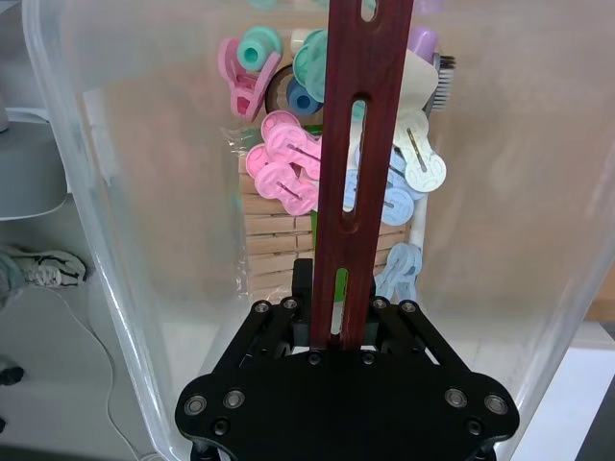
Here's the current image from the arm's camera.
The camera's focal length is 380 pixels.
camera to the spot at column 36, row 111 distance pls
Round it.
~50 cm
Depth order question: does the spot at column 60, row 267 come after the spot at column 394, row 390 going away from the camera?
yes
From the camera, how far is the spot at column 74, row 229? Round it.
~105 cm
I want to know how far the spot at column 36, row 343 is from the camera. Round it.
~128 cm
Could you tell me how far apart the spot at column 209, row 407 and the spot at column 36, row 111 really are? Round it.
~56 cm
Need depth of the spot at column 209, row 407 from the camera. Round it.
~11 cm
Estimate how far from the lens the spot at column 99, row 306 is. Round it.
~117 cm
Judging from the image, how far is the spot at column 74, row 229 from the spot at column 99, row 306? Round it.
~27 cm
